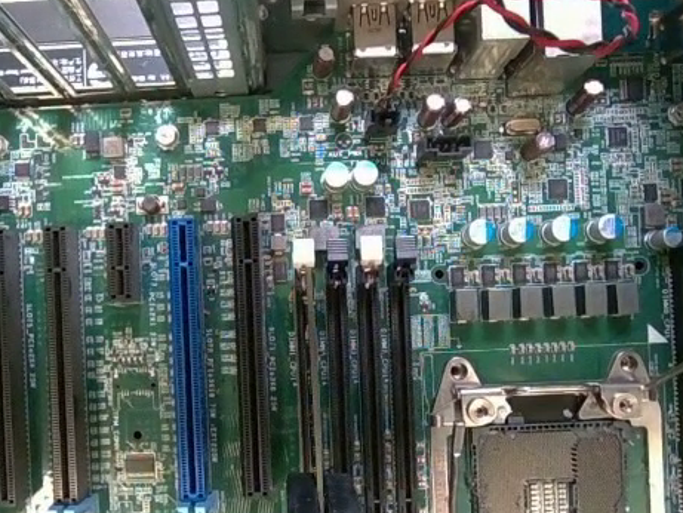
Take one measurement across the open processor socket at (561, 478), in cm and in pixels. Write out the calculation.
True span ≈ 7.7 cm
Endpoints: (431, 483), (663, 475)
Span in pixels = √((663 − 431)² + (483 − 475)²) = 232 px
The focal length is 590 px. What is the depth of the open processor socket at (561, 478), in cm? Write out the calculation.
Distance from the camera = focal length × true span / span in pixels = 590 × 7.7 / 232 = 19.6 cm
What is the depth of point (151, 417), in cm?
19.6
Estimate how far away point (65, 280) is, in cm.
19.0
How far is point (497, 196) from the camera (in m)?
0.193
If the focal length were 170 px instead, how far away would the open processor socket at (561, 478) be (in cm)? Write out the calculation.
Distance from the camera = focal length × true span / span in pixels = 170 × 7.7 / 232 = 5.6 cm
